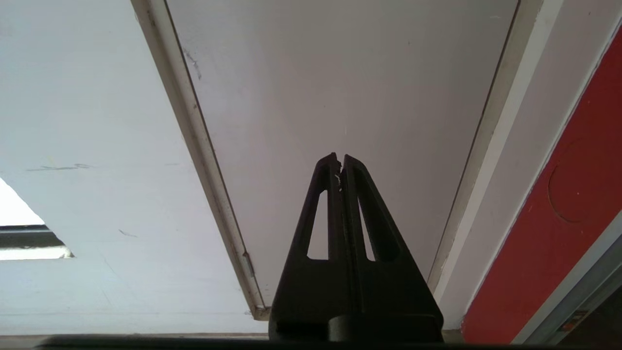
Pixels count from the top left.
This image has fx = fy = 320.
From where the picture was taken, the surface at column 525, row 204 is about 0.654 m away.
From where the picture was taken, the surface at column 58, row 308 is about 1.038 m away.
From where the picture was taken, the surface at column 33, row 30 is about 0.459 m away.
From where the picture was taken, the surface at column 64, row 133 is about 0.575 m away.
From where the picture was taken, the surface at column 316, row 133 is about 0.602 m away.
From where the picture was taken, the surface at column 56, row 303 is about 1.018 m away.
